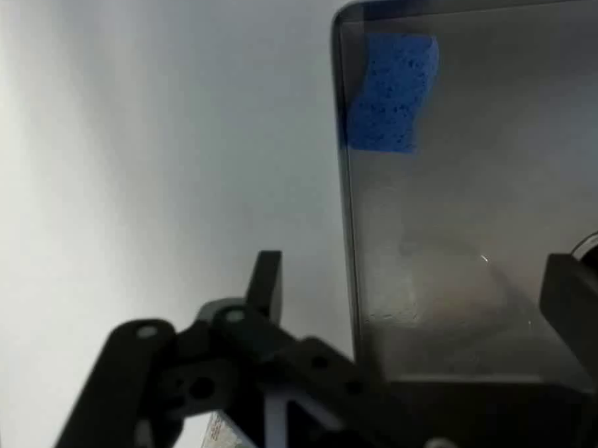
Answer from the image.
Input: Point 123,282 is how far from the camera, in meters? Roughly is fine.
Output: 0.40 meters.
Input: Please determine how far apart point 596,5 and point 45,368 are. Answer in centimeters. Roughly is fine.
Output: 51 centimeters.
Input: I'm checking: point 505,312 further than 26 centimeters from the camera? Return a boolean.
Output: True
